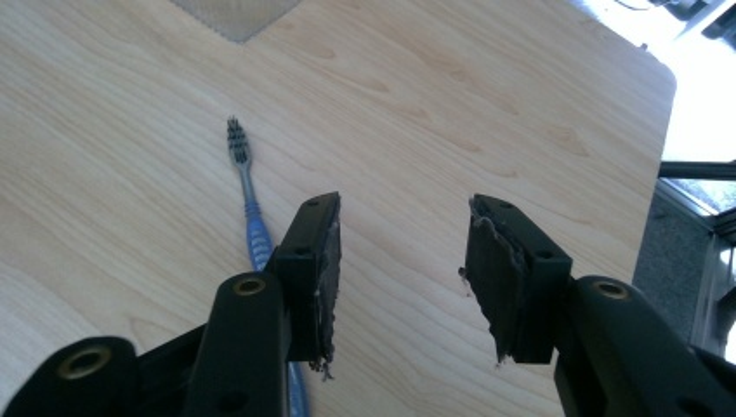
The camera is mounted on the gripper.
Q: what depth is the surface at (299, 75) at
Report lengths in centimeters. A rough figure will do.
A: 28
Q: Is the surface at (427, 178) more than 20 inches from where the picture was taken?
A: no
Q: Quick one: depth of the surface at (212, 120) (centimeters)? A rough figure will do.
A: 25
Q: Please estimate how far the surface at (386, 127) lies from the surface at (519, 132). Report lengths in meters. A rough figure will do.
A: 0.11
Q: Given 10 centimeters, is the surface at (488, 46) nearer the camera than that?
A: no
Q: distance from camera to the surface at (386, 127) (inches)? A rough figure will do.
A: 11
